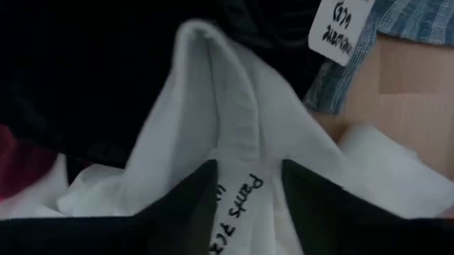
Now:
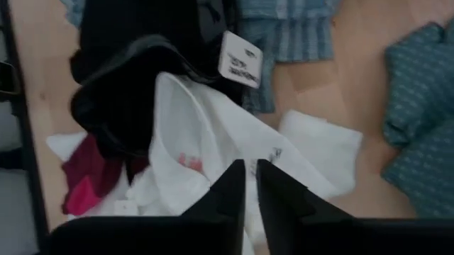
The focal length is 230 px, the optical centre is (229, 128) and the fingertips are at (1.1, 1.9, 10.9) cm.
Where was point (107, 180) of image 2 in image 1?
[26, 169]
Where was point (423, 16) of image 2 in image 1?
out of view
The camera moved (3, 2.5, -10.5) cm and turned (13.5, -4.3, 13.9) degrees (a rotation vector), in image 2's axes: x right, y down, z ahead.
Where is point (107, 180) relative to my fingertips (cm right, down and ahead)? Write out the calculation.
In image 1: (26, 169)
Lens distortion: small
Corrected for the turn = (26, 169) rotated by (-13.5, 4.3, -13.9) degrees = (60, 273)
Parallax in y = 273 - 180 = 93 px
Pixels from centre = 273 - 128 = 145 px
Depth = (focal length * move down - pixels from centre * move ahead) / parallax = (230 * 2.5 - 145 * (-10.5)) / 93 = (575 - (-1522.5)) / 93 = 2097.5 / 93 = 22.6 cm
Right of the camera = (x - centre x) * depth / focal length = (107 - 229) * 22.6 / 230 = -12.0 cm
Down from the camera = (y - centre y) * depth / focal length = (180 - 128) * 22.6 / 230 = 5.1 cm
From the fingertips = (right, down, depth) - fingertips = (-12.0, 5.1, 22.6) - (1.1, 1.9, 10.9) = (-13.1, 3.2, 11.7) cm
Between the fingers? no
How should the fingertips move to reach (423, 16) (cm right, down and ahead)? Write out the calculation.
In image 1: out of view, so can't triangulate
Estimated depth ≈ 22.8 cm
Right of the camera ≈ 19.5 cm
Down from the camera ≈ -11.3 cm
From the fingertips = (right, down, depth) - fingertips = (19.5, -11.3, 22.8) - (1.1, 1.9, 10.9) = (18.4, -13.2, 11.9) cm
Between the fingers? no
